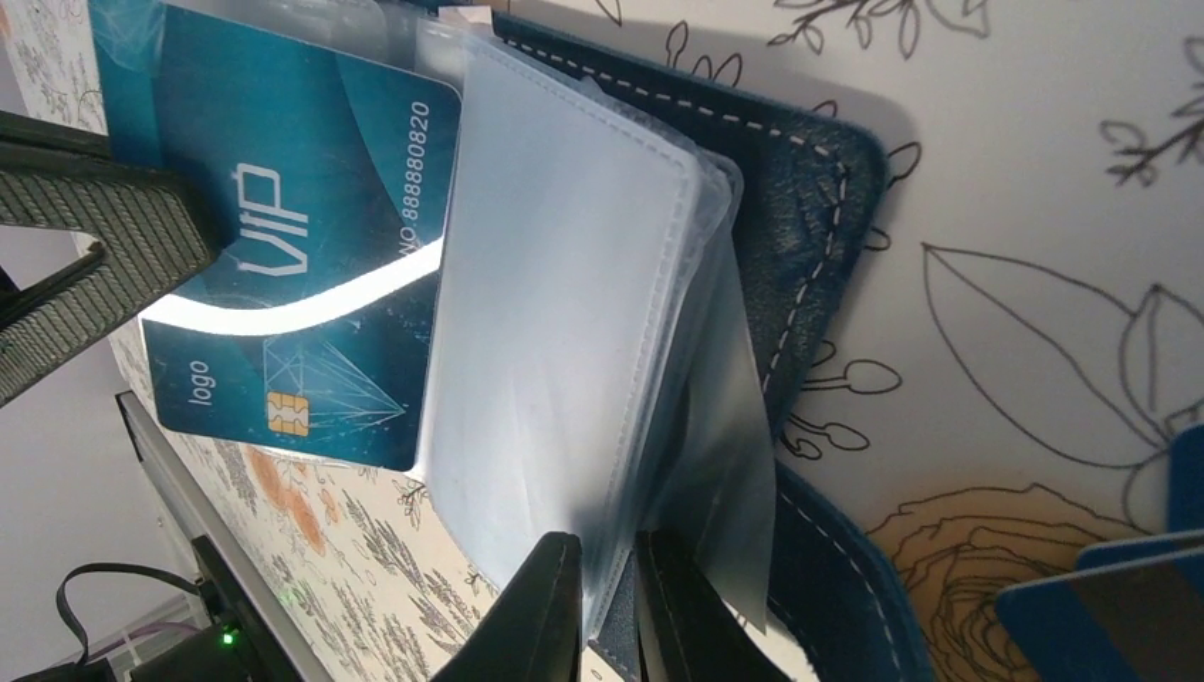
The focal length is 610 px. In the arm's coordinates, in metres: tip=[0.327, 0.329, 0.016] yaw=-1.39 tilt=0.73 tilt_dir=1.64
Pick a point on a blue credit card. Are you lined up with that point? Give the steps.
Blue credit card: at (307, 134)
Spot straight below the gripper: (617, 563)
Offset right in the image ≈ -0.053 m
Offset up in the image ≈ 0.064 m
Image right, in the arm's axes = (cos(yaw), sin(yaw)) = (cos(-1.39), sin(-1.39)) = (0.180, -0.984)
Image up, in the arm's axes = (-sin(yaw), cos(yaw)) = (0.984, 0.180)
Move = offset right × image right + offset up × image up = -0.053 × (0.180, -0.984) + 0.064 × (0.984, 0.180) = (0.053, 0.064) m
Goal = tip + move = (0.327, 0.329) + (0.053, 0.064) = (0.380, 0.393) m
Distance to move = √(0.053² + 0.064²) = 0.083 m
Lined up (within 0.02 m)? 0.083 ≥ 0.02, so no
